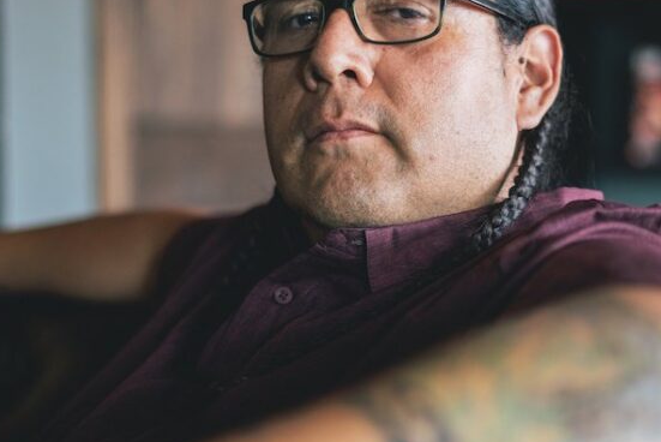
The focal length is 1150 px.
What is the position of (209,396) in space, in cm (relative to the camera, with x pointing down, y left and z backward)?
(18, 12, -114)

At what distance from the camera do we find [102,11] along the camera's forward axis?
346 centimetres

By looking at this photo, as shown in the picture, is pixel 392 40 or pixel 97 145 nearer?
pixel 392 40

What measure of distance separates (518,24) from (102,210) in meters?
2.44

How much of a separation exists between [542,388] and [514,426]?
0.03 meters

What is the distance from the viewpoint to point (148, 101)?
364 cm

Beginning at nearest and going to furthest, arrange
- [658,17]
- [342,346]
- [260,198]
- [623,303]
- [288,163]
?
[623,303]
[342,346]
[288,163]
[260,198]
[658,17]

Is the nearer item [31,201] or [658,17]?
[31,201]

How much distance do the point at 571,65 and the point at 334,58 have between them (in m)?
0.36

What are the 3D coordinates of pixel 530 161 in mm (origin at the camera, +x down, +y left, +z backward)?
(-64, -217, -1241)

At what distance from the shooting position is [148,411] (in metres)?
1.16

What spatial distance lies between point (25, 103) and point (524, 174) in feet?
7.71

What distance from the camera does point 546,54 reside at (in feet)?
4.22

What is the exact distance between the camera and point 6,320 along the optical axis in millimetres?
1547

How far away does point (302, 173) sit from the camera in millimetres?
1197

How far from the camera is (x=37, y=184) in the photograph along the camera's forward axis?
334cm

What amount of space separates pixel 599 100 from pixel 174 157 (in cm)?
207

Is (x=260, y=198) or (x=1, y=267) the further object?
(x=260, y=198)

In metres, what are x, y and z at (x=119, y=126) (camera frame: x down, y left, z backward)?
(-0.29, 0.65, -3.54)

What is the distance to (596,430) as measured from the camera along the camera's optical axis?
0.65 m

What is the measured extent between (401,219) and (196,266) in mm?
306

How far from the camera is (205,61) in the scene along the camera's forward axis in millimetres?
3834

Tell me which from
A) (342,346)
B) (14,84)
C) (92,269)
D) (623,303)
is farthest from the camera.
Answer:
(14,84)
